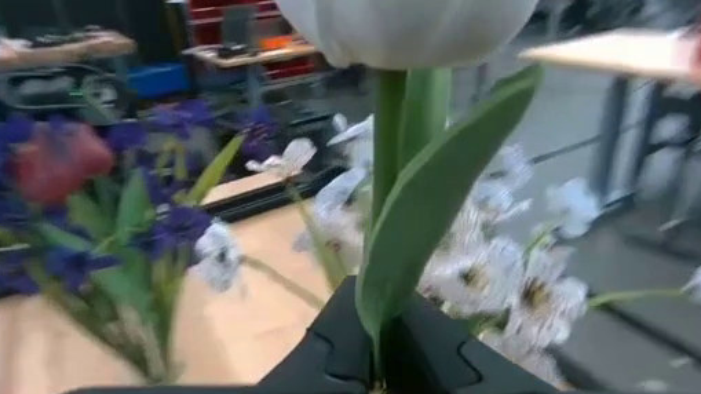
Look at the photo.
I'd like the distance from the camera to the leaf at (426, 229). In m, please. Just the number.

0.080

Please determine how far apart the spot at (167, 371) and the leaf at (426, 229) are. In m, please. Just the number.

0.346

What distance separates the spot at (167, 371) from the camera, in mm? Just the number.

353

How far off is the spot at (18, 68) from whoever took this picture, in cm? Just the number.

223.0

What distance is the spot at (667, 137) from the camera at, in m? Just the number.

2.385

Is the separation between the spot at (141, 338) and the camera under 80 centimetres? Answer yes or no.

yes

